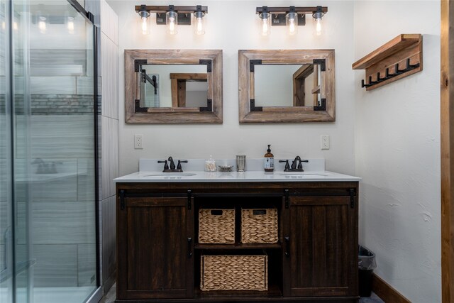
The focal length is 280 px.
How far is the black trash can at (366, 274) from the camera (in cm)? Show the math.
Opposite edges: (366, 247), (366, 297)
Real size ≈ 34.1 cm
Apparent size = 297 - 247 = 50 px
Depth = focal length × real size / apparent size = 280 × 34.1 / 50 = 191.0 cm
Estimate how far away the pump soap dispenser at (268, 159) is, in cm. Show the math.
Opposite edges: (269, 144), (269, 172)
Real size ≈ 22.1 cm
Apparent size = 172 - 144 = 28 px
Depth = focal length × real size / apparent size = 280 × 22.1 / 28 = 221.0 cm
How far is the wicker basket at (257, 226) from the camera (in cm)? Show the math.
Opposite edges: (240, 226), (278, 226)
Real size ≈ 24.4 cm
Apparent size = 278 - 240 = 38 px
Depth = focal length × real size / apparent size = 280 × 24.4 / 38 = 179.8 cm
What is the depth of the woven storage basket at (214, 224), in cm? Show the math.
Opposite edges: (198, 226), (235, 226)
Real size ≈ 24.2 cm
Apparent size = 235 - 198 = 37 px
Depth = focal length × real size / apparent size = 280 × 24.2 / 37 = 183.1 cm
